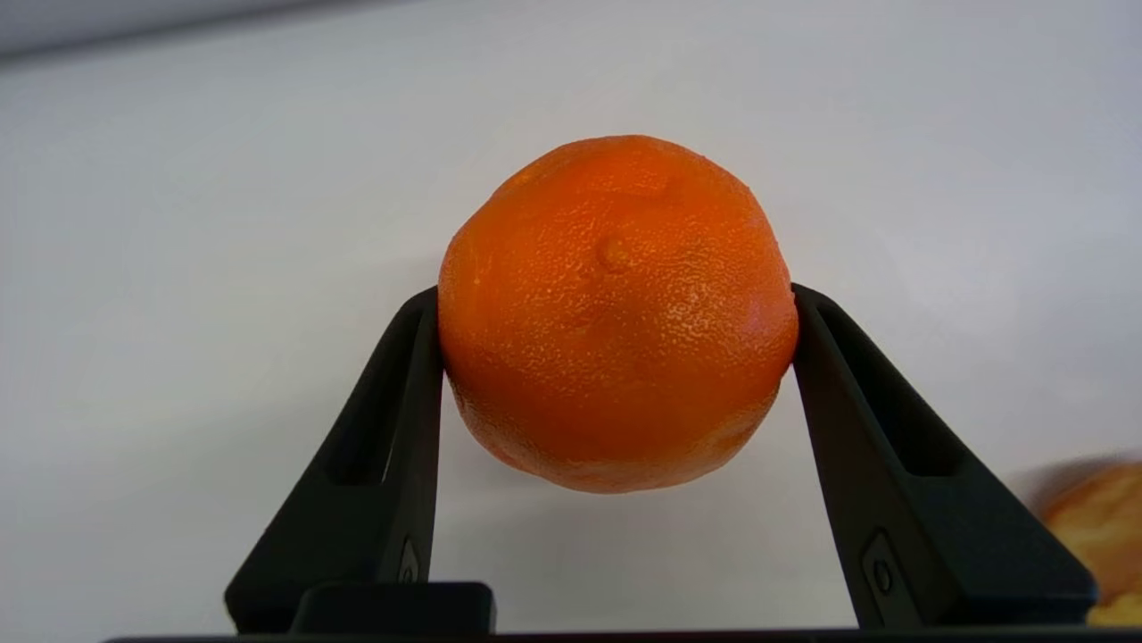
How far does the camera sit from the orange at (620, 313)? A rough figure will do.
In camera coordinates, the orange at (620, 313) has a depth of 86 mm.
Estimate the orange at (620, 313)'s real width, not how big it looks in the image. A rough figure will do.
The orange at (620, 313) is approximately 62 mm in width.
